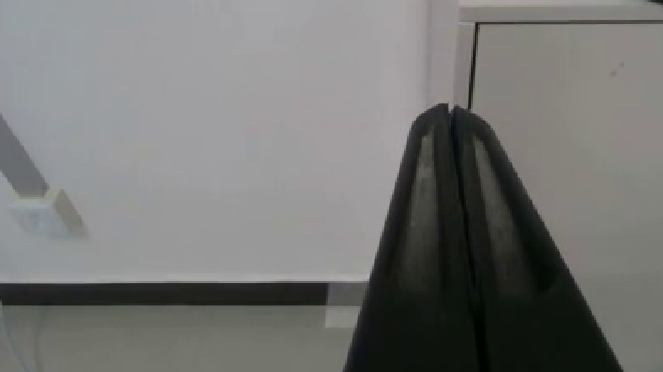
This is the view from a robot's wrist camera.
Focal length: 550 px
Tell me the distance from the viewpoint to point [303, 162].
In this image, the depth of point [303, 162] is roughly 66.5 cm.
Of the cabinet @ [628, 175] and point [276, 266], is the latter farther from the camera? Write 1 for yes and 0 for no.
1
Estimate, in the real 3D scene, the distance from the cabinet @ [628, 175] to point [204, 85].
Measured in 3D, the distance from the cabinet @ [628, 175] to point [204, 85] is 43.6 cm.
